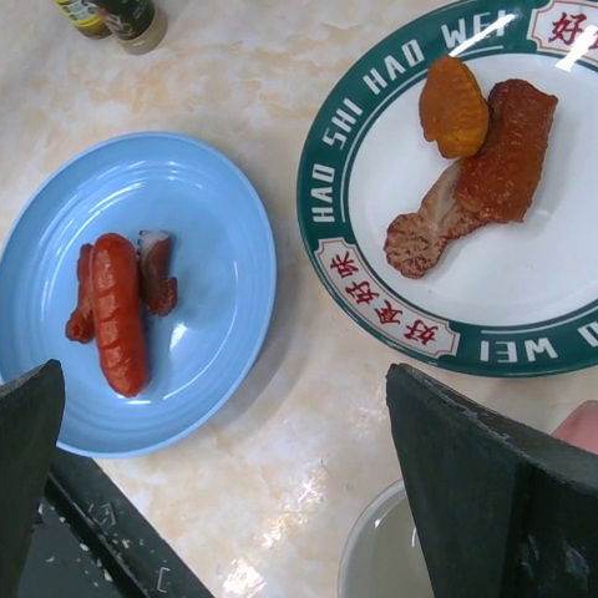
Of the gripper's left or right sides in the wrist camera view, which one lacks the black-lidded jar near column 140, row 36? -> right
Where should a robot be, left or right of the blue plate near column 151, row 181, to pull it away from the side edge of the picture it's nearest? -> right
If you push the black-lidded jar near column 140, row 36 toward the centre of the photo, on which side of it are you, right or left? -> left
